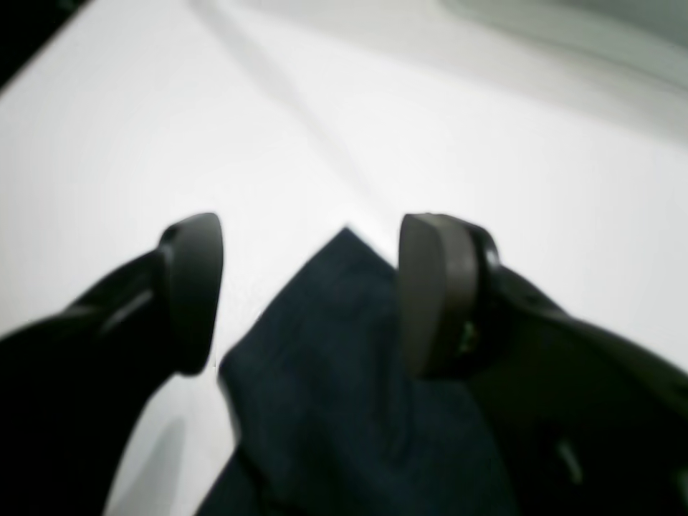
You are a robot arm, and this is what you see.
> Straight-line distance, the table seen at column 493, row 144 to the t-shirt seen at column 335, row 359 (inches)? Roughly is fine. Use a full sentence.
The actual distance between the table seen at column 493, row 144 and the t-shirt seen at column 335, row 359 is close to 8 inches.
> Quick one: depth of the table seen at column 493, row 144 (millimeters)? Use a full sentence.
The estimated depth of the table seen at column 493, row 144 from the camera is 301 millimeters.
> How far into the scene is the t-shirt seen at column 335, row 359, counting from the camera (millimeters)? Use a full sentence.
Seen from the camera, the t-shirt seen at column 335, row 359 lies at a depth of 215 millimeters.
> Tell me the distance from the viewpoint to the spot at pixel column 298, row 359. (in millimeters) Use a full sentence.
From the lens, the spot at pixel column 298, row 359 is about 213 millimeters away.
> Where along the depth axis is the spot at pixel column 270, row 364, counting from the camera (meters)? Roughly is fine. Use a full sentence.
Measured from the camera, the spot at pixel column 270, row 364 is 0.21 meters away.
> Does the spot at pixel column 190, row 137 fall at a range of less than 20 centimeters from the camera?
no
